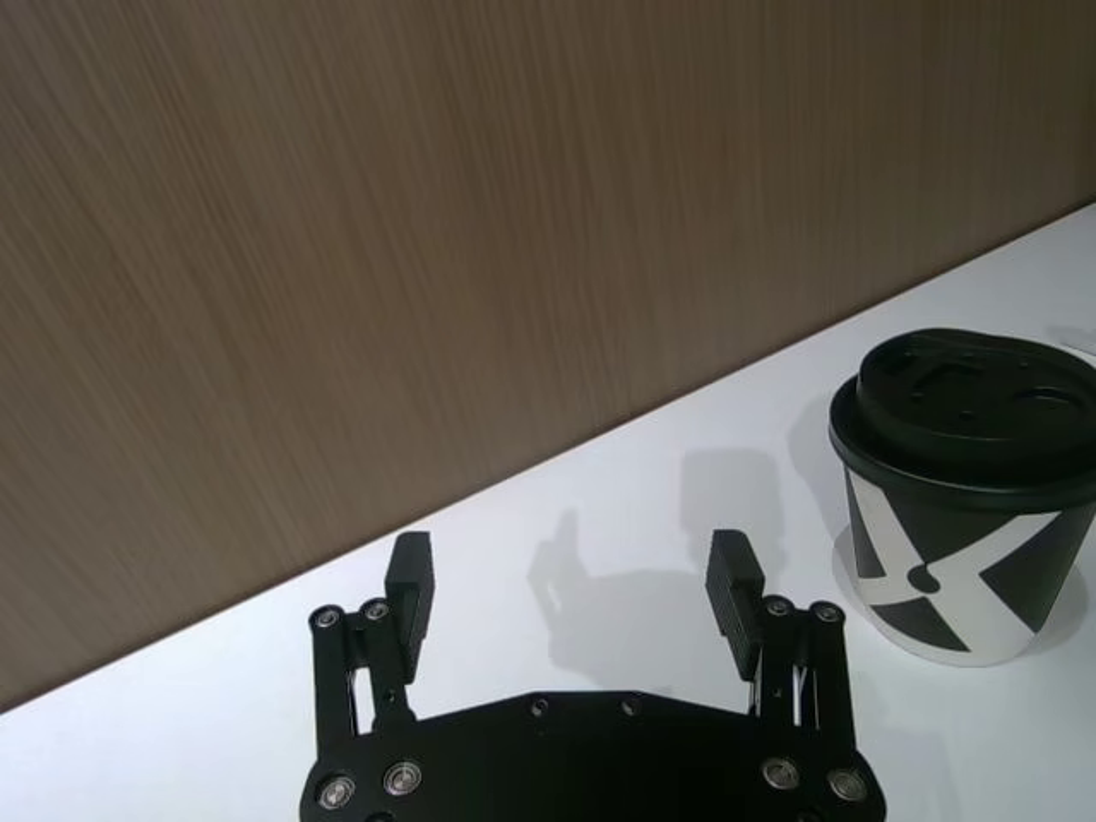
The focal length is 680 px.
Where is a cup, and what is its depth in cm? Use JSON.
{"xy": [959, 497], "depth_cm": 20.2}
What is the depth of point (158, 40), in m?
0.269
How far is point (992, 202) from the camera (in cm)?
54.5
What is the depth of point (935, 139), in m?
0.488
